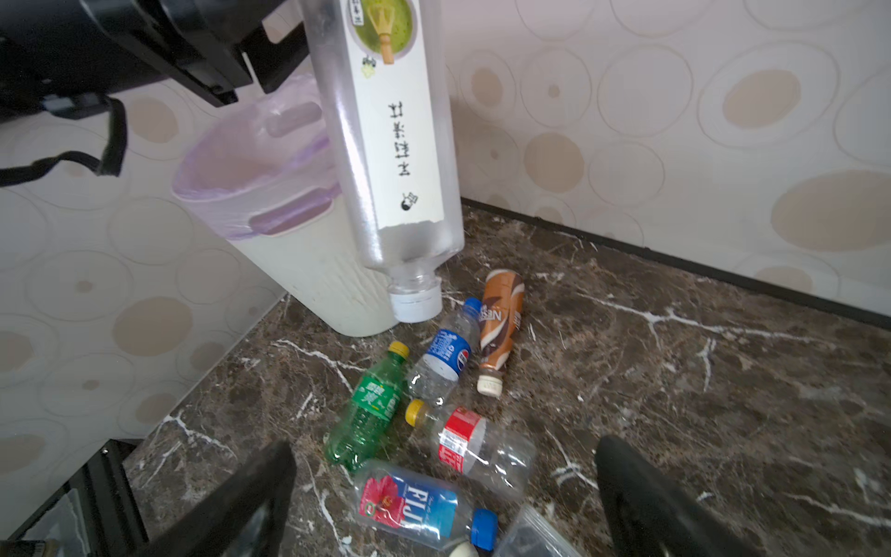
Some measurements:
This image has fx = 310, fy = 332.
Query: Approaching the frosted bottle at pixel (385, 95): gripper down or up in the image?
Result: up
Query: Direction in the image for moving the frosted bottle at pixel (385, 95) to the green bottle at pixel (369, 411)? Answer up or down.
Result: down
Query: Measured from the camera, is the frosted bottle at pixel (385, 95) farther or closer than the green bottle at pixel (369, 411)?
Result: closer
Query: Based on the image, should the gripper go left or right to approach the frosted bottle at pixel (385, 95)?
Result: left
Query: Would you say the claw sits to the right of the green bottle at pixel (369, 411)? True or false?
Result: True
